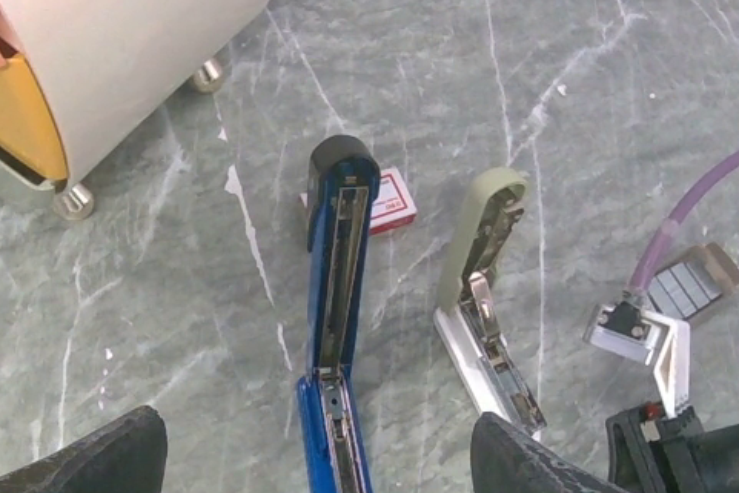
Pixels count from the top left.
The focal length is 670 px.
Relative to the camera, the blue stapler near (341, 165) sits at a depth of 11 inches.
